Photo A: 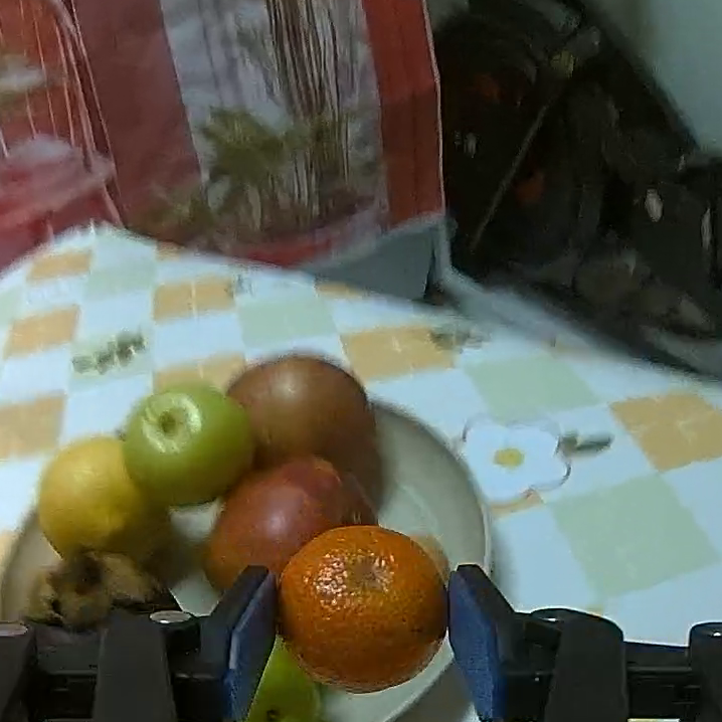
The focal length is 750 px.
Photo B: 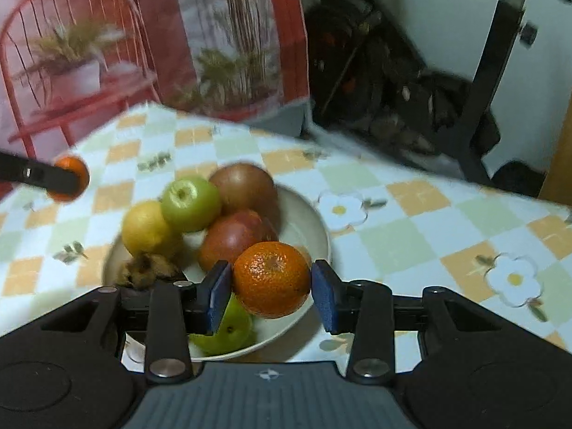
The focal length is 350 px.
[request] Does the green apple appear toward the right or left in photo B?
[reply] left
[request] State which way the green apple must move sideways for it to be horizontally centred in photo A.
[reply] right
